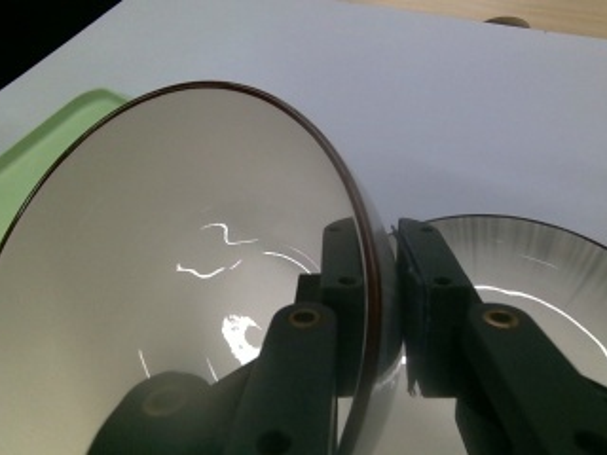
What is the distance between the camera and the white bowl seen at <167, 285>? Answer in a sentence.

The white bowl seen at <167, 285> sits 0.156 meters from the camera.

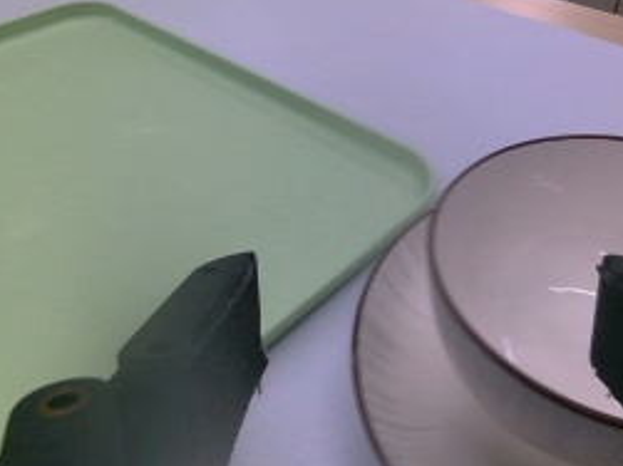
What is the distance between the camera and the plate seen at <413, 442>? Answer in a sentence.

The plate seen at <413, 442> sits 0.161 meters from the camera.

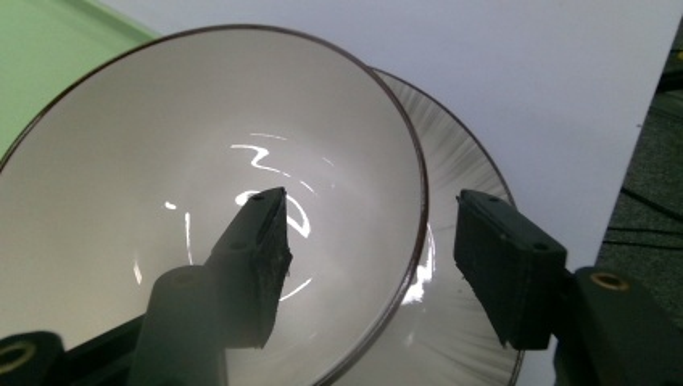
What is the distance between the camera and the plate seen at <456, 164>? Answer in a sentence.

The plate seen at <456, 164> sits 0.151 meters from the camera.

